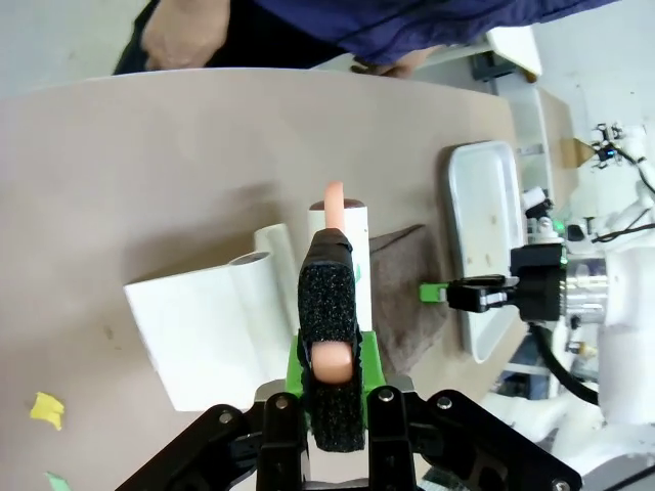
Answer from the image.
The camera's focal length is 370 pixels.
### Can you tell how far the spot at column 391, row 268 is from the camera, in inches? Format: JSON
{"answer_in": 16.6}

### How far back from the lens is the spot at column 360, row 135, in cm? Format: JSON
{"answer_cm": 38.8}

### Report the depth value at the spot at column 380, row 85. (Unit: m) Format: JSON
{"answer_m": 0.410}

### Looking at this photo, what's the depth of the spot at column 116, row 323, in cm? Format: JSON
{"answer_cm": 21.9}

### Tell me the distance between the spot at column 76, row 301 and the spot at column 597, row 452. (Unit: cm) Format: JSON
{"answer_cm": 95.0}

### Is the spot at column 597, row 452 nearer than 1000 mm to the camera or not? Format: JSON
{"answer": true}

